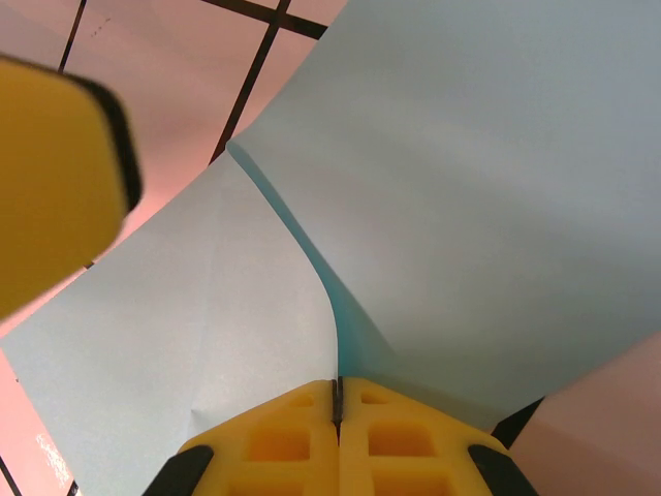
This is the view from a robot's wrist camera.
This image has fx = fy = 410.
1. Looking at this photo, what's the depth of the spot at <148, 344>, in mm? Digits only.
128
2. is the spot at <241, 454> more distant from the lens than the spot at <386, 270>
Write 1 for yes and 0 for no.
0
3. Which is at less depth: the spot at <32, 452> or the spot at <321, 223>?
spot at <321, 223>
